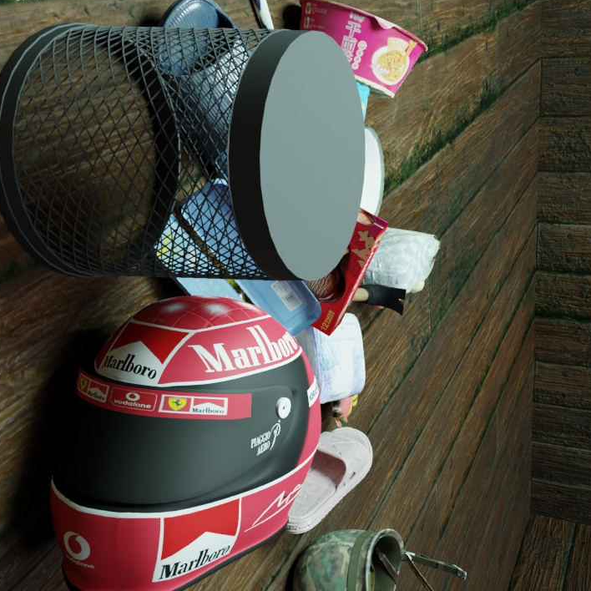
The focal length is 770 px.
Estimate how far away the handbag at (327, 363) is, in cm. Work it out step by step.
Opposite edges: (311, 327), (338, 400)
Actual size across the line of sight ≈ 11.2 cm
Apparent size = sqrt((338 - 311)^2 + (400 - 327)^2) = 78 px
Depth = focal length * actual size / apparent size = 770 * 11.2 / 78 = 110.6 cm
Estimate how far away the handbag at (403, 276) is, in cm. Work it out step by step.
Opposite edges: (417, 231), (383, 306)
Actual size across the line of sight ≈ 13.9 cm
Apparent size = sqrt((417 - 383)^2 + (306 - 231)^2) = 82 px
Depth = focal length * actual size / apparent size = 770 * 13.9 / 82 = 130.5 cm
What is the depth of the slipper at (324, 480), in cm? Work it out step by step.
Opposite edges: (345, 426), (300, 533)
Actual size across the line of sight ≈ 16.9 cm
Apparent size = sqrt((345 - 300)^2 + (533 - 426)^2) = 116 px
Depth = focal length * actual size / apparent size = 770 * 16.9 / 116 = 112.2 cm
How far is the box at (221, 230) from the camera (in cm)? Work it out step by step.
Opposite edges: (187, 199), (295, 335)
Actual size across the line of sight ≈ 18.9 cm
Apparent size = sqrt((295 - 187)^2 + (335 - 199)^2) = 174 px
Depth = focal length * actual size / apparent size = 770 * 18.9 / 174 = 83.6 cm
